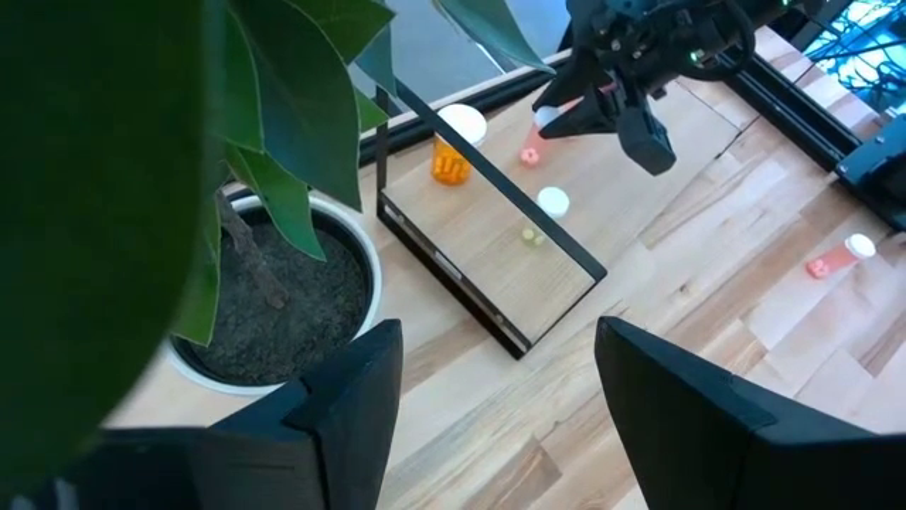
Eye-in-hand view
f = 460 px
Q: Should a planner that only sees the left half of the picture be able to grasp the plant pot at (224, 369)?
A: yes
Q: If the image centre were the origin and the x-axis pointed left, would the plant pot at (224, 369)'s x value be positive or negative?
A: positive
